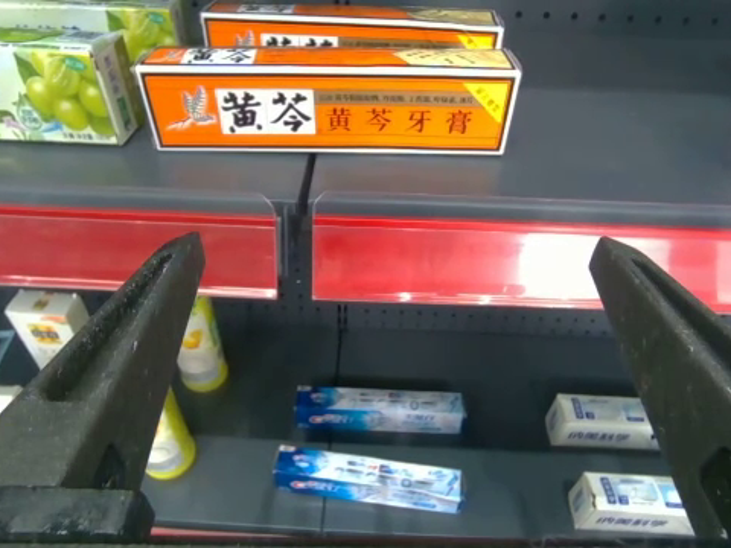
true width of the orange box at column 335, row 99 (mm) ... 51
viewer distance to the white box at column 593, row 420 (mm) ... 580
length estimate for the orange box at column 335, row 99 (mm) ... 189
spatial distance the red shelf lip at column 416, row 261 to the orange box at column 335, row 99 (mm) ... 93
